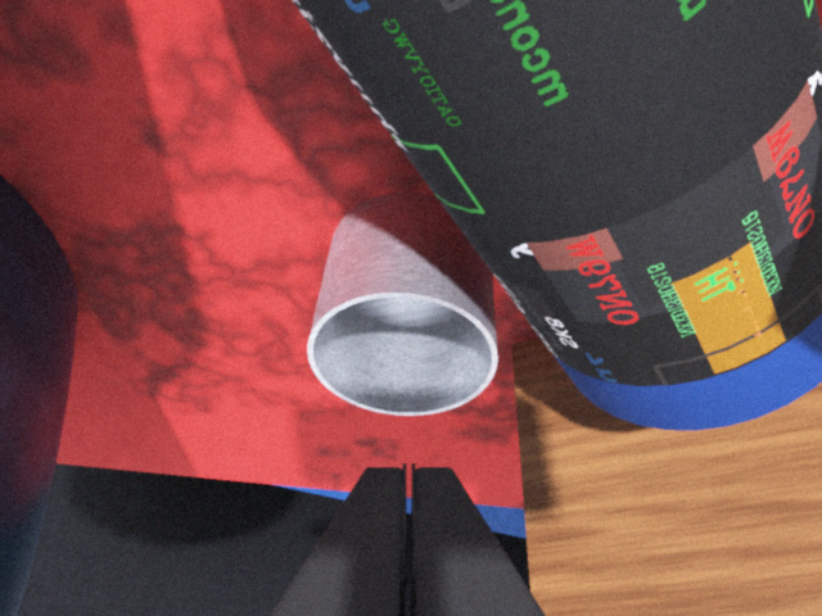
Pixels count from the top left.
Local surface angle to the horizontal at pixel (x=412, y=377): 90°
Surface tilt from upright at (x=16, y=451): 11°
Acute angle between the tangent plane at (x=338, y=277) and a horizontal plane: 90°
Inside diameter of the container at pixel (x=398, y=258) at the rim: 0.04m
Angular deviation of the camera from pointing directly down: 46°
